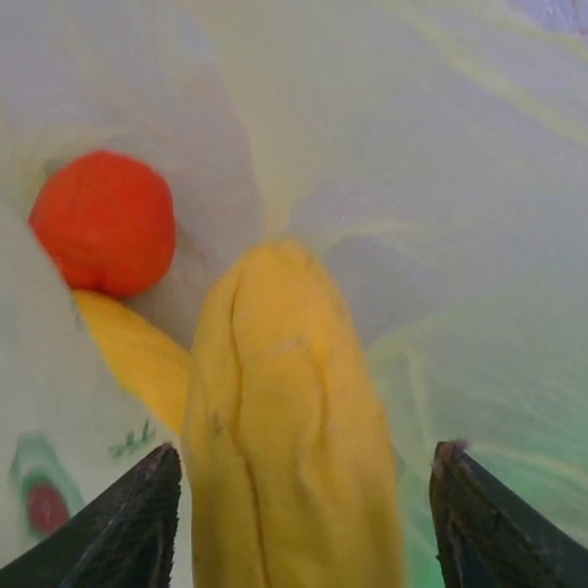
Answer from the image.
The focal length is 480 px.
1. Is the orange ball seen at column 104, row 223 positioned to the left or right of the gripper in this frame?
left
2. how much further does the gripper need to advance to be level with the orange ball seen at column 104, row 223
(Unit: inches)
6.0
